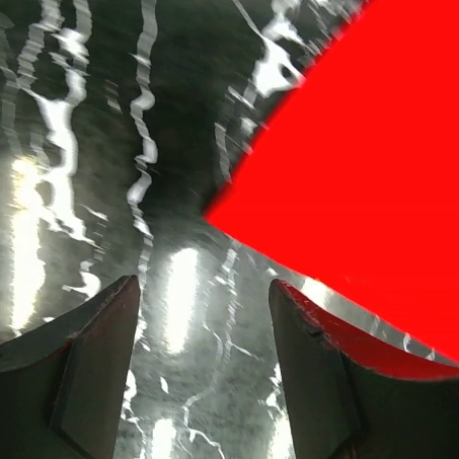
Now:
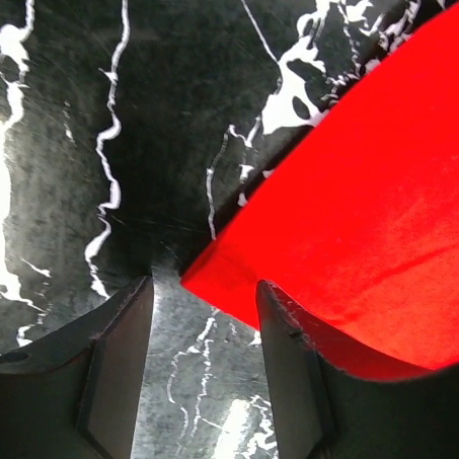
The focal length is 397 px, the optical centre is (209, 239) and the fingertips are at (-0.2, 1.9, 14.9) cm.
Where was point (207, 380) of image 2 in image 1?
[234, 308]
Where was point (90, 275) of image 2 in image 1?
[133, 215]
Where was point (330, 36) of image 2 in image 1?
[304, 17]
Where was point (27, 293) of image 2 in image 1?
[89, 233]
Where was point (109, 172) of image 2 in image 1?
[147, 133]
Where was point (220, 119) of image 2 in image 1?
[225, 85]
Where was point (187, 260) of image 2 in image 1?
[209, 199]
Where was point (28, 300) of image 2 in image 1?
[90, 239]
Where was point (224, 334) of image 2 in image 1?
[246, 266]
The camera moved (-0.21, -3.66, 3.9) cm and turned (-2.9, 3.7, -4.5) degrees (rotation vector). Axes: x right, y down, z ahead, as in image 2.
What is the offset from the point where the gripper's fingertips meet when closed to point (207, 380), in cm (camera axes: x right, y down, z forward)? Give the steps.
Same point in image 1: (234, 308)
Lens distortion: small
With the camera's turn undone = (234, 308) rotated by (2.9, -3.7, 4.5) degrees = (204, 288)
Shift in y = 288 - 380 = -92 px
Pixels from centre = 288 - 239 = 49 px
Depth = (focal length * move down - pixels from centre * move ahead) / shift = (397 * (-3.66) - 49 * 3.9) / (-92) = (-1453.02 - 191.1) / (-92) = -1644.12 / (-92) = 17.9 cm
Right of the camera = (x - centre x) * depth / focal length = (207 - 209) * 17.9 / 397 = -0.1 cm
Down from the camera = (y - centre y) * depth / focal length = (380 - 239) * 17.9 / 397 = 6.4 cm
From the fingertips = (right, down, depth) - fingertips = (-0.1, 6.4, 17.9) - (-0.2, 1.9, 14.9) = (0.1, 4.5, 3.0) cm
Between the fingers? no
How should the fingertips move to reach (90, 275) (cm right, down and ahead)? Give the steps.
Same point in image 1: (133, 215)
Lens distortion: small
With the camera's turn undone = (133, 215) rotated by (2.9, -3.7, 4.5) degrees = (109, 187)
Shift in y = 187 - 275 = -88 px
Pixels from centre = 187 - 239 = -52 px
Depth = (focal length * move down - pixels from centre * move ahead) / shift = (397 * (-3.66) - (-52) * 3.9) / (-88) = (-1453.02 - (-202.8)) / (-88) = -1250.22 / (-88) = 14.2 cm
Right of the camera = (x - centre x) * depth / focal length = (90 - 209) * 14.2 / 397 = -4.3 cm
Down from the camera = (y - centre y) * depth / focal length = (275 - 239) * 14.2 / 397 = 1.3 cm
From the fingertips = (right, down, depth) - fingertips = (-4.3, 1.3, 14.2) - (-0.2, 1.9, 14.9) = (-4.1, -0.6, -0.7) cm
Between the fingers? maybe
